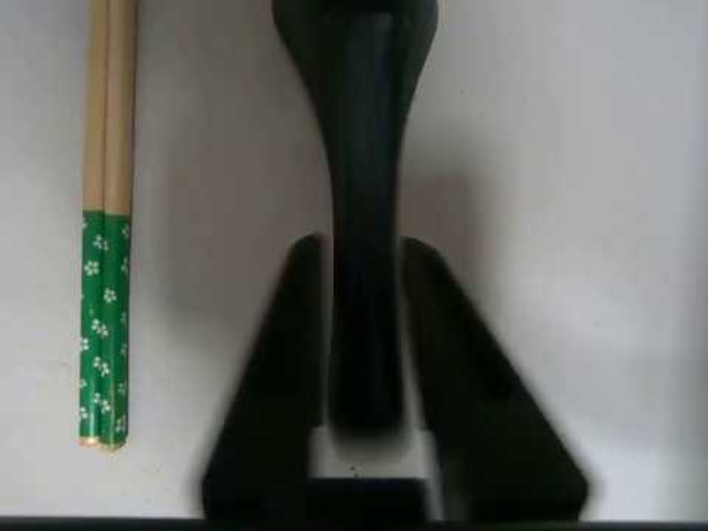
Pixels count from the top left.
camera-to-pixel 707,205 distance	14.5 centimeters
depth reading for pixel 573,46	13.7 centimeters
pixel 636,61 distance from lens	13.8 centimeters
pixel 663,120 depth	14.0 centimeters
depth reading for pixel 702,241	14.6 centimeters
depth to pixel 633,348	15.1 centimeters
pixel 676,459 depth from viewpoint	15.6 centimeters
